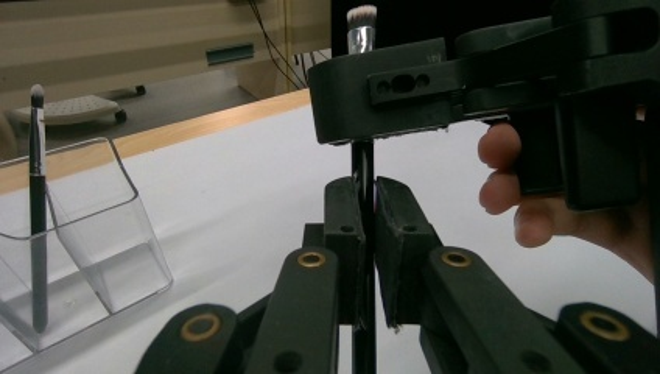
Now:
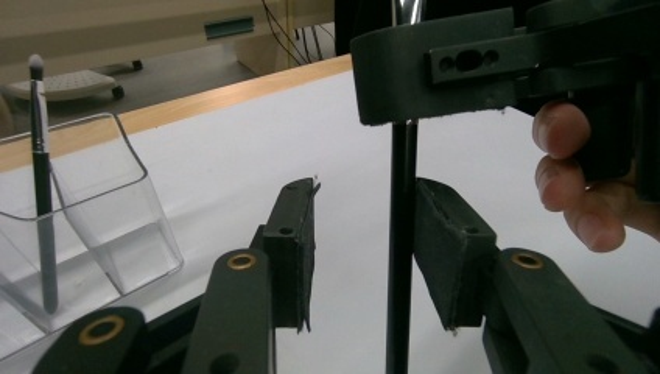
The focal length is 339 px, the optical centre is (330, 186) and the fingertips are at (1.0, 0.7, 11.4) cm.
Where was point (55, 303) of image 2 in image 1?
[44, 322]
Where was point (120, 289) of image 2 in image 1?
[109, 308]
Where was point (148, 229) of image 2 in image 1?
[139, 249]
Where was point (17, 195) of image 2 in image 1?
[14, 216]
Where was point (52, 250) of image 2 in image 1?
[43, 269]
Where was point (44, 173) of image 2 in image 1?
[39, 195]
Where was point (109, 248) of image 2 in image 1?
[101, 268]
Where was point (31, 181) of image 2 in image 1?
[27, 203]
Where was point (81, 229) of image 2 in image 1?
[73, 249]
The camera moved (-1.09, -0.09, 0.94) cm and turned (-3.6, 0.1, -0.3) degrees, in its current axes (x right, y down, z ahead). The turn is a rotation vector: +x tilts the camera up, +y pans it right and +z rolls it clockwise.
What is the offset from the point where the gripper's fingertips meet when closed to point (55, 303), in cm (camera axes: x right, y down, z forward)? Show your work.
Same point in image 1: (44, 322)
Lens distortion: small
With the camera's turn undone = (44, 322) rotated by (3.6, -0.1, 0.3) degrees = (49, 297)
Shift in x = 49 - 55 = -6 px, too small to triangulate
Depth ~ 19.6 cm
Right of the camera ~ -16.1 cm
Down from the camera ~ 6.8 cm
Offset = (right, down, depth) - fingertips = (-16.1, 6.8, 19.6) - (1.0, 0.7, 11.4) = (-17.1, 6.1, 8.2) cm
Between the fingers? no
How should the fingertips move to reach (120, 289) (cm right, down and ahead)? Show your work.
Same point in image 1: (109, 308)
Lens distortion: small
With the camera's turn undone = (109, 308) rotated by (3.6, -0.1, 0.3) degrees = (112, 283)
Shift in x = 112 - 120 = -8 px, too small to triangulate
Depth ~ 22.1 cm
Right of the camera ~ -13.9 cm
Down from the camera ~ 6.7 cm
Offset = (right, down, depth) - fingertips = (-13.9, 6.7, 22.1) - (1.0, 0.7, 11.4) = (-14.9, 6.0, 10.7) cm
Between the fingers? no
